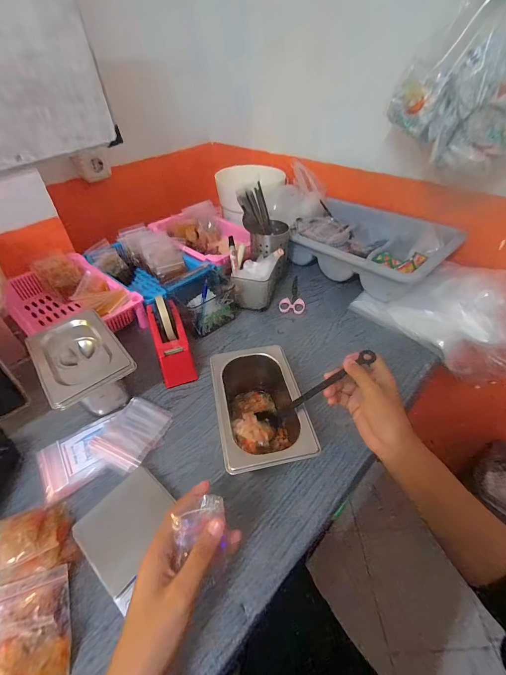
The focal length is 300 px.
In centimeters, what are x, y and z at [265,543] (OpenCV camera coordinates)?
(1.5, 24.9, 36.0)

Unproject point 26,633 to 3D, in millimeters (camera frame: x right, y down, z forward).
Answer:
(-215, 281, 282)

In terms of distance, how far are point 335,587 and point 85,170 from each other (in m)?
1.478

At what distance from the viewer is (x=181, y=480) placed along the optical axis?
0.409 meters

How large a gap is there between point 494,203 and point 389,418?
64.9cm

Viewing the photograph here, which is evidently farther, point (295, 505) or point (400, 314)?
point (400, 314)

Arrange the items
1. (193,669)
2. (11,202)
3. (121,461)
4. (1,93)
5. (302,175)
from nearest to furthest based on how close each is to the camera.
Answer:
1. (193,669)
2. (121,461)
3. (1,93)
4. (11,202)
5. (302,175)

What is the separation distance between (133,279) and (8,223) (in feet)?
0.881

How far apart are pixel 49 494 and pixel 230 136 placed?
3.310 feet

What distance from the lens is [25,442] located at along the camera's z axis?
0.443m

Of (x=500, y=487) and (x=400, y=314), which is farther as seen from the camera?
(x=500, y=487)

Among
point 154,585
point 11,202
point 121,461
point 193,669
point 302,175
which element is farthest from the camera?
point 302,175

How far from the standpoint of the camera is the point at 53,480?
397mm

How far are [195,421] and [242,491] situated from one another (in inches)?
5.14

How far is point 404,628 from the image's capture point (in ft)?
2.848

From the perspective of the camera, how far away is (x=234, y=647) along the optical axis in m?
0.300

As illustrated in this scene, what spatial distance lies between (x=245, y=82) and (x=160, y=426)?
945 millimetres

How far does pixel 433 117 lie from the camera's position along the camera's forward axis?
58.5cm

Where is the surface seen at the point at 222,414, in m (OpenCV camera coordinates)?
(-0.039, 0.097, 0.377)

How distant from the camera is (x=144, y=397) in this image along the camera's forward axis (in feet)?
1.638

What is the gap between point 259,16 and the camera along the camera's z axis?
0.746 m

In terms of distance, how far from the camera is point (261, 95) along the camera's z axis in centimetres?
84.4
